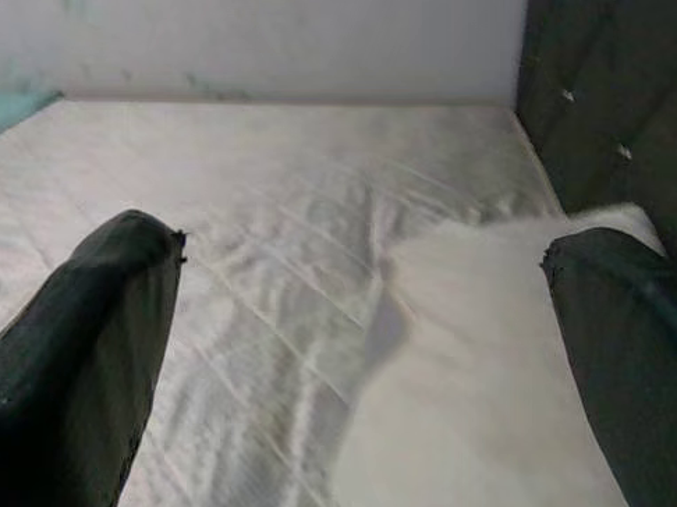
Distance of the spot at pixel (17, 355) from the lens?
approximately 0.062 m
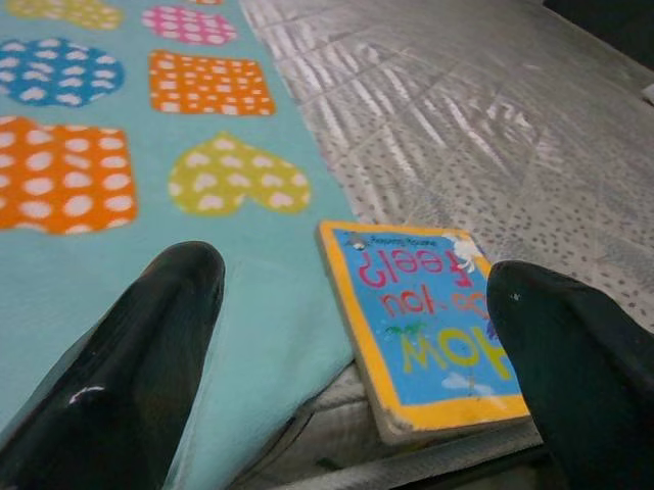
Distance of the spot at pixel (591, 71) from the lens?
approximately 1.025 m
